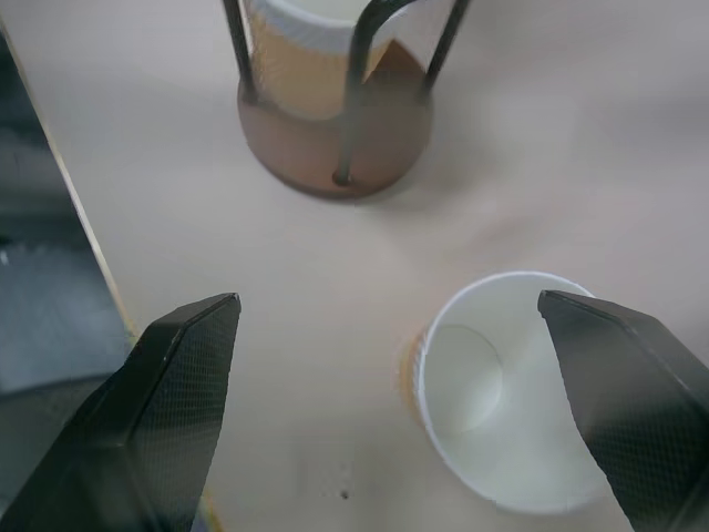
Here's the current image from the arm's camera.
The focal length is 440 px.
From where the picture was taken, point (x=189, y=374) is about 73 mm away.
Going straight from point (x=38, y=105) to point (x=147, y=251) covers 98 mm.
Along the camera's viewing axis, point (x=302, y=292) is 219 mm out.
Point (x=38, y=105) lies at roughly 225 mm from the camera.
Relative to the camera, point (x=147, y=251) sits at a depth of 216 mm.
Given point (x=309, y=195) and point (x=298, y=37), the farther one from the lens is point (x=309, y=195).
